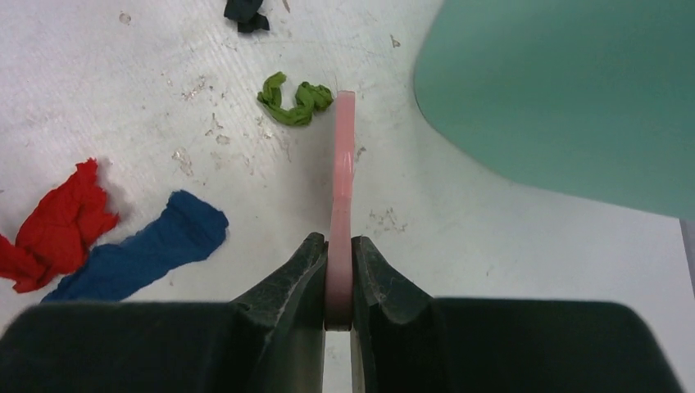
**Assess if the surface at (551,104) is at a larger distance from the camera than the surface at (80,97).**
No

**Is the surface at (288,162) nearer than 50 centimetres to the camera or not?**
Yes

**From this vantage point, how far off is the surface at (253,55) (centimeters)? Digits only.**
26.3

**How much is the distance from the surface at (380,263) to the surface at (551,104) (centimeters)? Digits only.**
14.1

